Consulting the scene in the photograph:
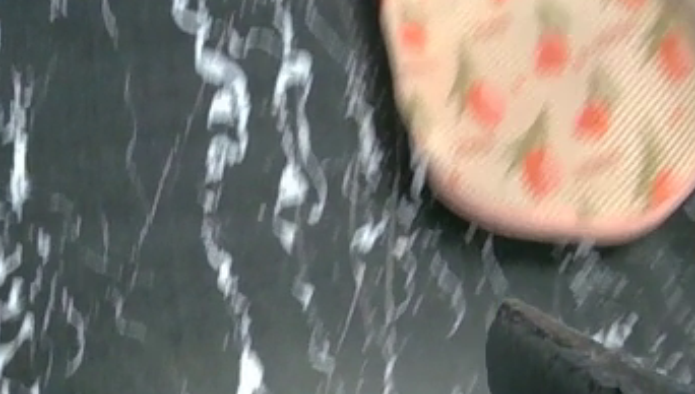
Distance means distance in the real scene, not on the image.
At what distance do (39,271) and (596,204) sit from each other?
0.912ft

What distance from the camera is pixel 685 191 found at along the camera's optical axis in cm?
46.6

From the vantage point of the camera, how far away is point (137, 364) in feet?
1.352

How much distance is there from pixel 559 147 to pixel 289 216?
0.462 ft

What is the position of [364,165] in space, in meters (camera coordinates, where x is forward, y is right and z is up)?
(0.485, 0.008, 0.017)

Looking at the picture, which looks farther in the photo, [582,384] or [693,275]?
[693,275]

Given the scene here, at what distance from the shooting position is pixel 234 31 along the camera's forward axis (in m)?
0.513

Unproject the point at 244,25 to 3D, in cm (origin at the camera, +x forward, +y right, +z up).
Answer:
(51.6, -6.1, 10.1)

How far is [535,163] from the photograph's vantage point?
0.449 metres

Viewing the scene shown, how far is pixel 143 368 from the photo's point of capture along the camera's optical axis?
0.412 metres

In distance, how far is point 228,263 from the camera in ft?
1.458

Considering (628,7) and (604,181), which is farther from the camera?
(628,7)

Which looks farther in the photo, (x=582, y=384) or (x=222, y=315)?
(x=222, y=315)

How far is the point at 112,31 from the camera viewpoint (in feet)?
1.638

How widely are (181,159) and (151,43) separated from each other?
79 mm

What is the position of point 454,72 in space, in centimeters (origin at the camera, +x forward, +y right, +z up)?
(47.3, 5.4, 6.6)

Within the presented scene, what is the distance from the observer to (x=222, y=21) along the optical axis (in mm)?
516

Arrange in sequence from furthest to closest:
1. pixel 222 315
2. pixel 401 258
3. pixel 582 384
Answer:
pixel 401 258, pixel 222 315, pixel 582 384

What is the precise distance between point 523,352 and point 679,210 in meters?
0.403

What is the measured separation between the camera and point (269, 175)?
1.550ft

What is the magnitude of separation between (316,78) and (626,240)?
0.190 m

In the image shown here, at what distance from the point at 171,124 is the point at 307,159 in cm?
7.7

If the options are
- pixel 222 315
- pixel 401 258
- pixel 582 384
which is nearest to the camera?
pixel 582 384
